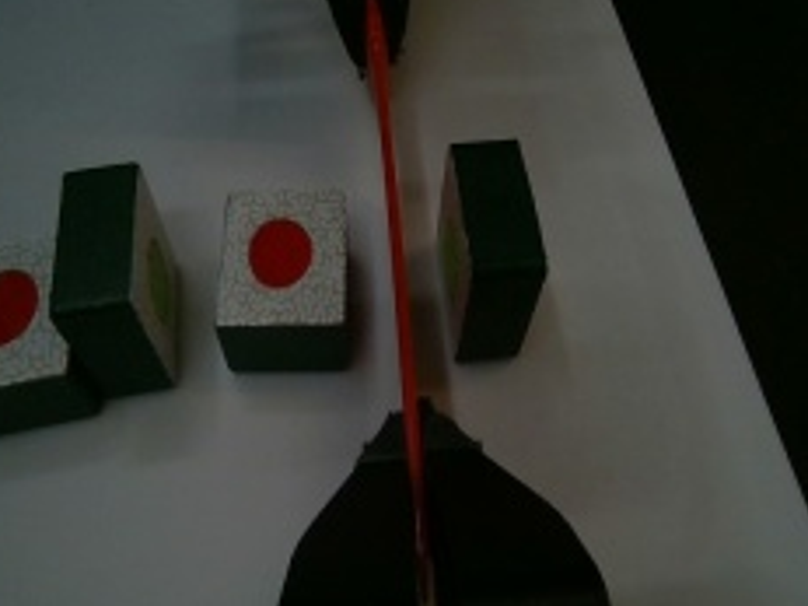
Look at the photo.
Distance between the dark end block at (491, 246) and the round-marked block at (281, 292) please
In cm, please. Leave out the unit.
5.7
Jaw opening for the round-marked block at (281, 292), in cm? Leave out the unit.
3.3
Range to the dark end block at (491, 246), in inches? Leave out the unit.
5.4
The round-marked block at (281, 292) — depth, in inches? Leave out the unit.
5.8
